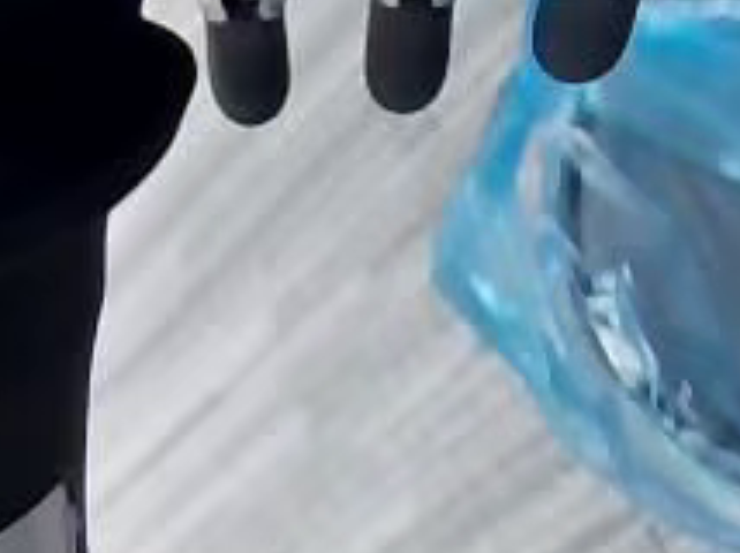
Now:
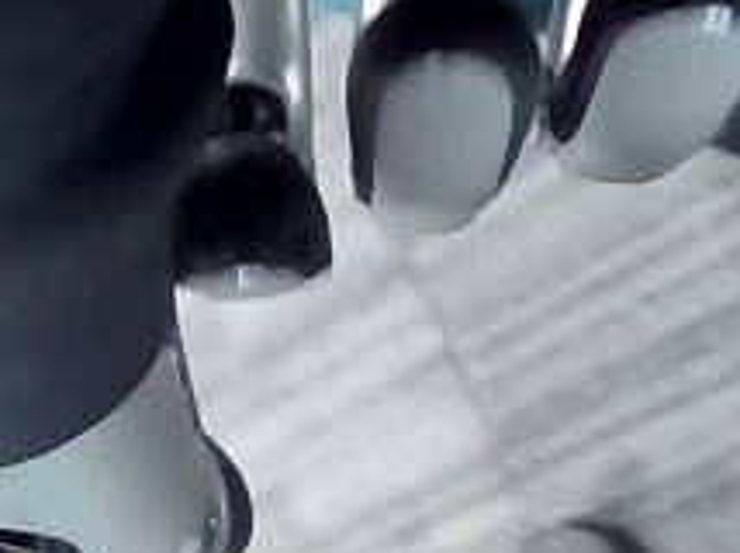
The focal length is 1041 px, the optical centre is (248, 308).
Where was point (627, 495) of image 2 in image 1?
out of view
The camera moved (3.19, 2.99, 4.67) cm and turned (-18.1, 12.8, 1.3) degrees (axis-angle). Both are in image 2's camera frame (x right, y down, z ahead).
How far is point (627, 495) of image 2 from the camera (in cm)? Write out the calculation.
Same point in image 1: out of view, so can't triangulate
Depth: about 44.9 cm
